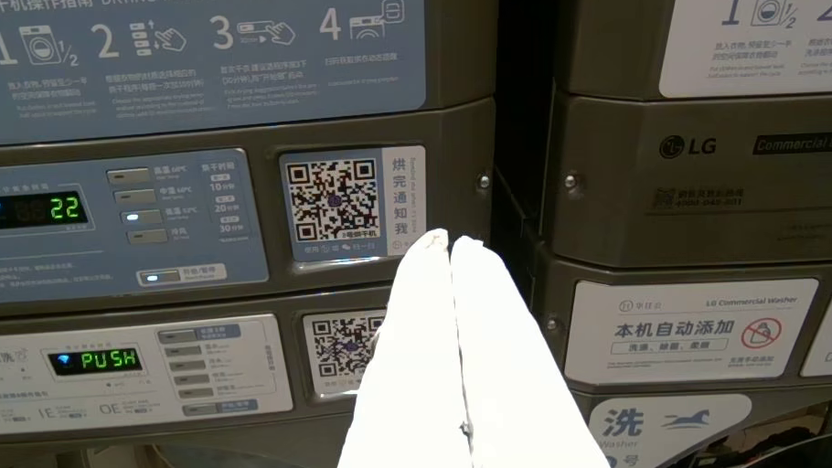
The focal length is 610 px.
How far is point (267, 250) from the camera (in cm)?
44.4
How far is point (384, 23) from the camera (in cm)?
36.6
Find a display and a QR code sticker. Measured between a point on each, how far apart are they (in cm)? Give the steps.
Display: pixel (10, 212), depth ≈ 41.1 cm
QR code sticker: pixel (335, 205), depth ≈ 43.1 cm
Offset across the image ≈ 22.0 cm
Depth offset = 43.1 − 41.1 = 2.0 cm
Total distance = √(offset across the image² + depth offset²) = √(22.0² + 2.0²) = 22.1 cm
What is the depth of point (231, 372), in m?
0.503
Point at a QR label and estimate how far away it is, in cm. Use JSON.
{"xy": [339, 333], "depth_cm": 49.6}
